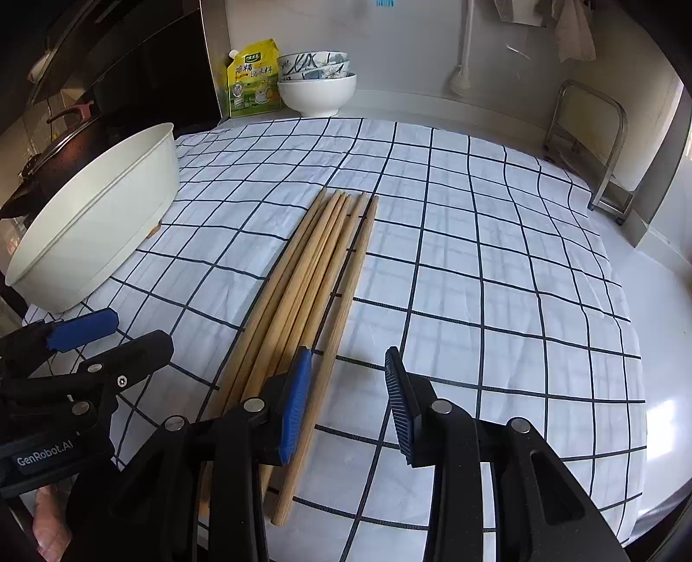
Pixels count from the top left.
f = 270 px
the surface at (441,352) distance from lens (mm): 139
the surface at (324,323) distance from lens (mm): 151
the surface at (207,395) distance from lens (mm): 126
